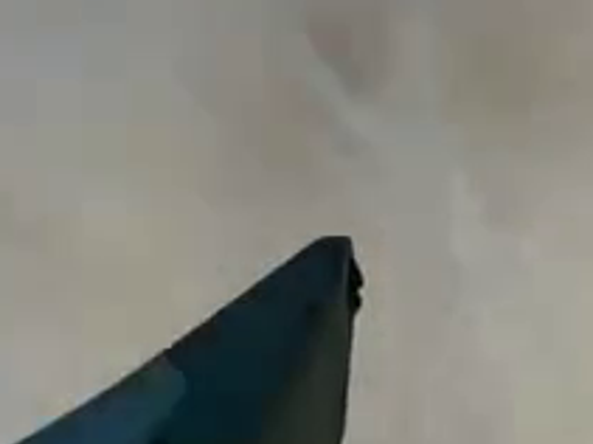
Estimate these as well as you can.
(1) Give me the depth of pixel column 330, row 63. (in centimetres) A rough figure will do.
Solution: 15 cm
(2) Give me the depth of pixel column 74, row 316. (in centimetres) A rough figure will do.
Solution: 17 cm
(3) Give me the depth of pixel column 318, row 54. (in centimetres) A rough figure will do.
Solution: 15 cm
(4) Give me the depth of pixel column 299, row 54. (in centimetres) A rough figure will do.
Solution: 15 cm
(5) Give me the depth of pixel column 192, row 212. (in centimetres) A rough figure will do.
Solution: 16 cm
